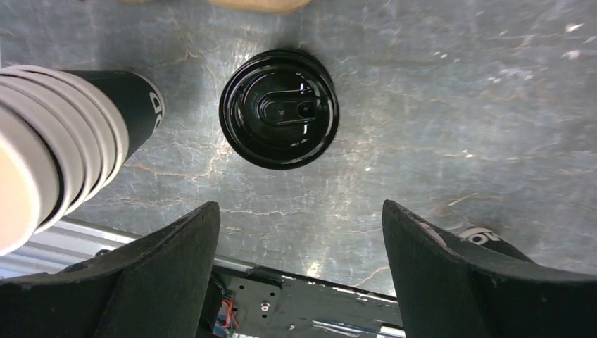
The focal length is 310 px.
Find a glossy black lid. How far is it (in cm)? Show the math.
Position in the image: (279, 102)
Edge pixels: (262, 52), (294, 167)
Size in pixels = sqrt((294 - 262)^2 + (167 - 52)^2) = 119 px
True size ≈ 9.1 cm
Distance = focal length * true size / size in pixels = 310 * 9.1 / 119 = 23.7 cm
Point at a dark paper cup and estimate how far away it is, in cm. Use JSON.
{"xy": [133, 94], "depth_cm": 24.0}
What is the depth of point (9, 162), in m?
0.13
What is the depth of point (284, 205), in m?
0.35
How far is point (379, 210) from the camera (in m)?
0.35
